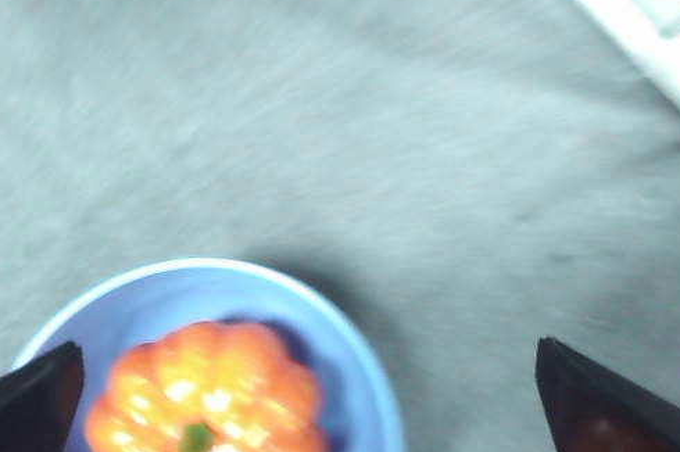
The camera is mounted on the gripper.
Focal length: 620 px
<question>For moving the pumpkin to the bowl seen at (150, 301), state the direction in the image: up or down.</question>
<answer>up</answer>
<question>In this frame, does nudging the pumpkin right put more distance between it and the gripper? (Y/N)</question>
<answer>N</answer>
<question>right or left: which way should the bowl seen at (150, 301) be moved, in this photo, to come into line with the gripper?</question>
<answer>right</answer>
